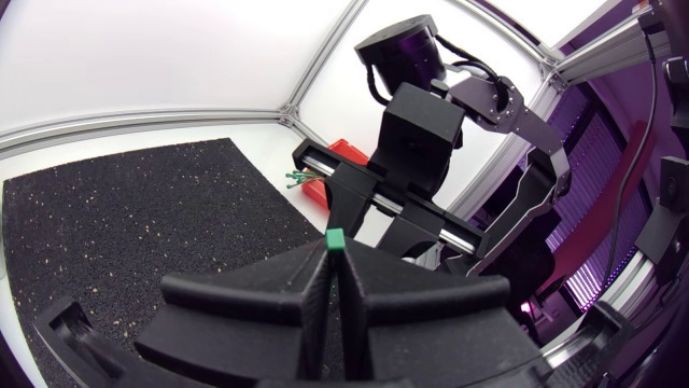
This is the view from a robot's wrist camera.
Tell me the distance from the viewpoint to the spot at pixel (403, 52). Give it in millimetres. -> 149
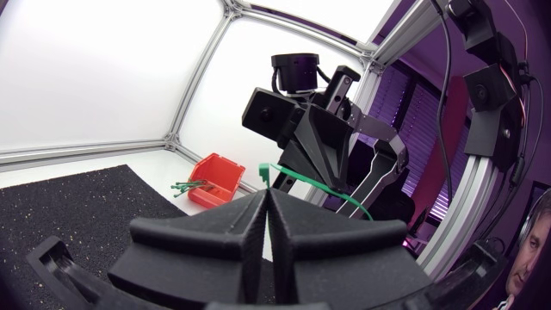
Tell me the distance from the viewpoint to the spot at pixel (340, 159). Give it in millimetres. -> 146
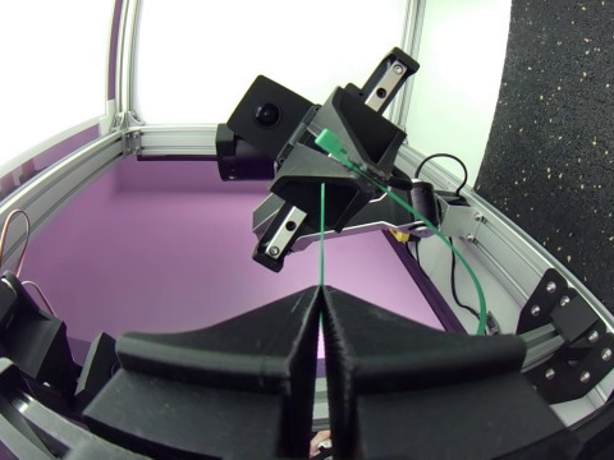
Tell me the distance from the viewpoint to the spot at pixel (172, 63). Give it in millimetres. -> 599
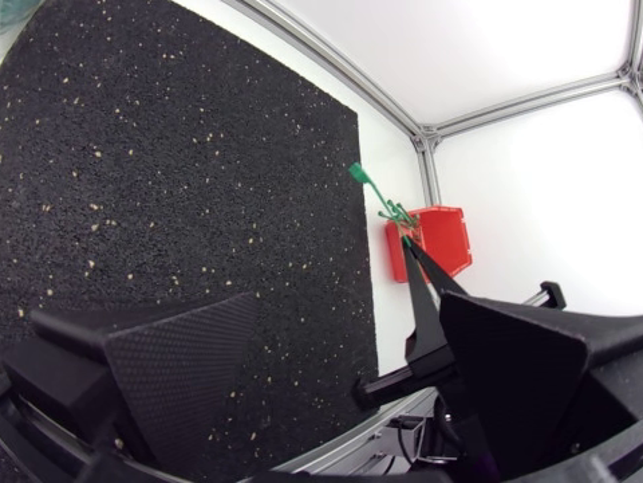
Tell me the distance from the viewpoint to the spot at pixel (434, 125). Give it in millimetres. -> 843
